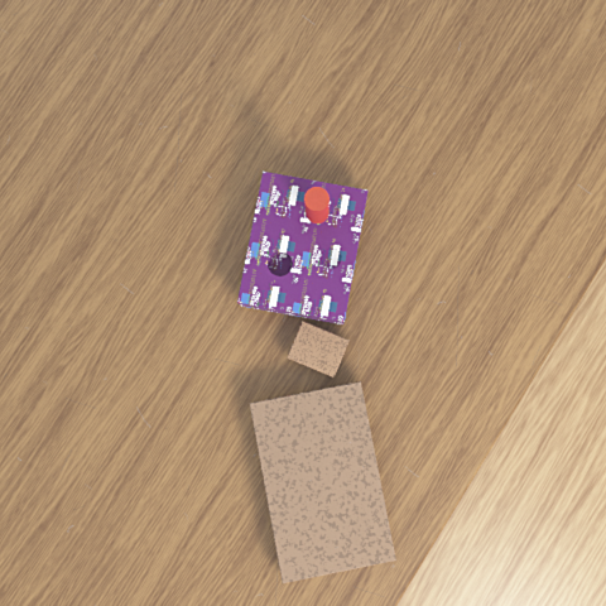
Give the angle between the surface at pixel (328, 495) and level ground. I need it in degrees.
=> ~0 deg.
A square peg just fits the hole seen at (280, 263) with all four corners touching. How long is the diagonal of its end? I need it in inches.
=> ~1.0 inches.
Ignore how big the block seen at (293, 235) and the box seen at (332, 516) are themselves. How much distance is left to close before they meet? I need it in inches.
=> ~2.3 inches.
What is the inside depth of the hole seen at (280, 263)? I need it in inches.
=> ~0.5 inches.
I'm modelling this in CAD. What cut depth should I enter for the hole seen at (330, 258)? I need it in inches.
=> ~0.2 inches.
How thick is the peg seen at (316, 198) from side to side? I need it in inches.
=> ~0.9 inches.
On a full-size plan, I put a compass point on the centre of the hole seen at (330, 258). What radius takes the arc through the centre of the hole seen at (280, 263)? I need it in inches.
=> ~1.9 inches.
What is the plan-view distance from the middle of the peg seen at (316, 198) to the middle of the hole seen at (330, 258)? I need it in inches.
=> ~1.8 inches.
